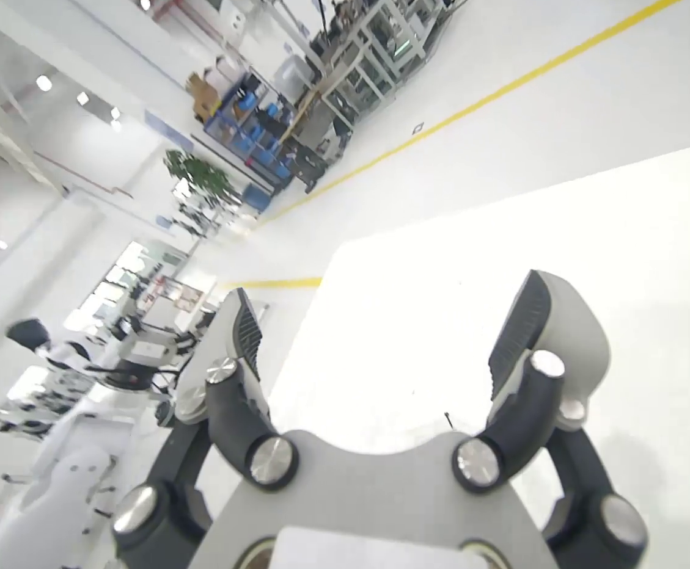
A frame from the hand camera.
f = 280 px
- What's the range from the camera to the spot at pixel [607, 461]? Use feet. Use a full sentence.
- The depth of the spot at pixel [607, 461] is 0.8 ft.
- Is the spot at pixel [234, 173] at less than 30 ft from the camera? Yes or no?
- yes
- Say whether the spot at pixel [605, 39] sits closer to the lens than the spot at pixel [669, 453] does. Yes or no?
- no
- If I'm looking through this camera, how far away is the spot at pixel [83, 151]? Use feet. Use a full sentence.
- From where the picture was taken, the spot at pixel [83, 151] is about 18.4 ft away.
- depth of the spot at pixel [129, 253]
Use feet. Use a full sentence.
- The depth of the spot at pixel [129, 253] is 20.2 ft.
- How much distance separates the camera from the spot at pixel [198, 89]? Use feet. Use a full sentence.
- Seen from the camera, the spot at pixel [198, 89] lies at a depth of 13.7 ft.
